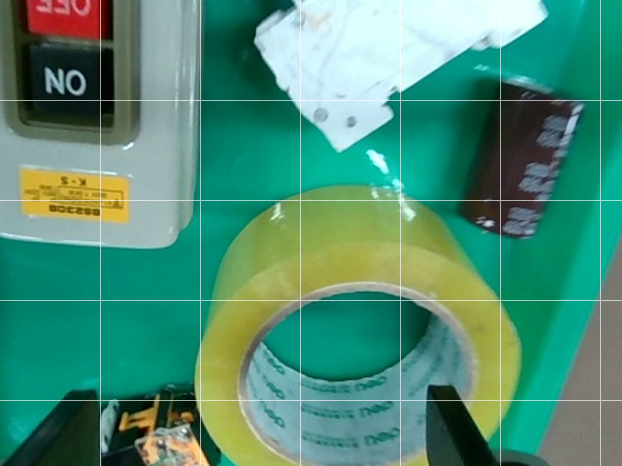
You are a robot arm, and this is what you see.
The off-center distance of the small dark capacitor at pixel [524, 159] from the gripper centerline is 84 millimeters to the right.
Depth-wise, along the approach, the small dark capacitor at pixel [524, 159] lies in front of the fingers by 26 millimeters.
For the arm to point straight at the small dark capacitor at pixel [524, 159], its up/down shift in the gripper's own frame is 70 millimeters up.
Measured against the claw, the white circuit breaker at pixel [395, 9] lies right.
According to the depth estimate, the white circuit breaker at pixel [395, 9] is 156 millimeters from the camera.
